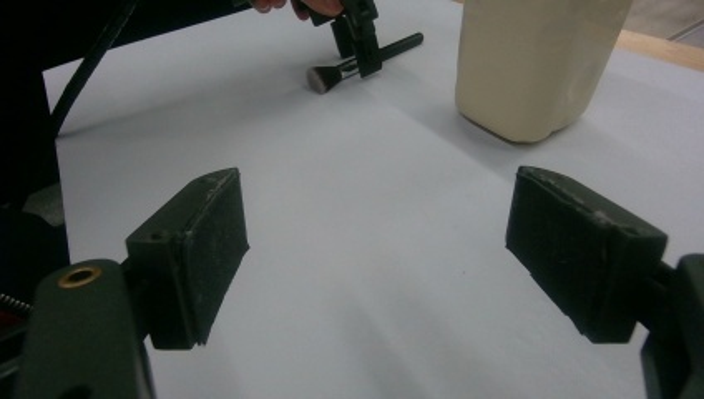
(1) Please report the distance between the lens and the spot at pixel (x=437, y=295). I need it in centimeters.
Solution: Close to 18.9cm.
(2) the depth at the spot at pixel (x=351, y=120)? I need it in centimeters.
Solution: 31.5cm.
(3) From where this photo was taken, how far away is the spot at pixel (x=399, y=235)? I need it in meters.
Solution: I'd say 0.220m.
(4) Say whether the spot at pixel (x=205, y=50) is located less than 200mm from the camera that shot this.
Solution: no
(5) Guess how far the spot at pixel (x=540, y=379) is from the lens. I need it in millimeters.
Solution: 154mm, roughly.
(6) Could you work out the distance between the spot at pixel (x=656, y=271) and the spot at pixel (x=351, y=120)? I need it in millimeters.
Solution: ~266mm
